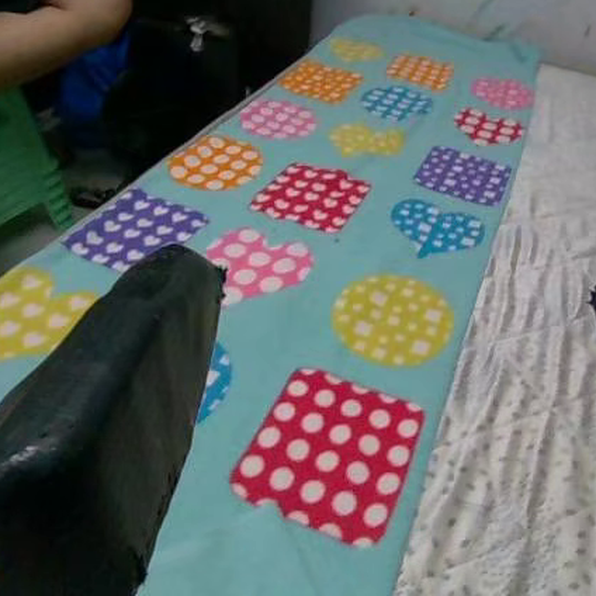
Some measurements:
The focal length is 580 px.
- I'm about to grab the red dotted square at [328, 456]. How wide is it?
- about 130 millimeters
